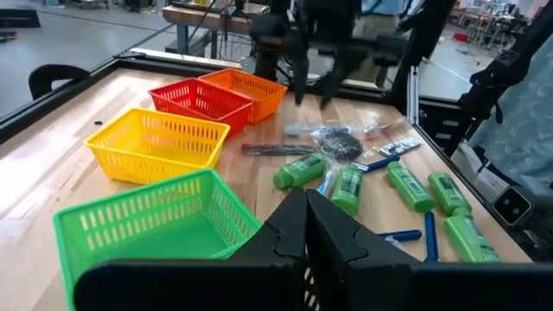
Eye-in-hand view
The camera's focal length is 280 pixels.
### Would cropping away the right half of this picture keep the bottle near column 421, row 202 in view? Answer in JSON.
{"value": "no"}

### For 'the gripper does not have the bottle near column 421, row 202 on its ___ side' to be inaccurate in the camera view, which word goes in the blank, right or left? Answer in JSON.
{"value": "right"}

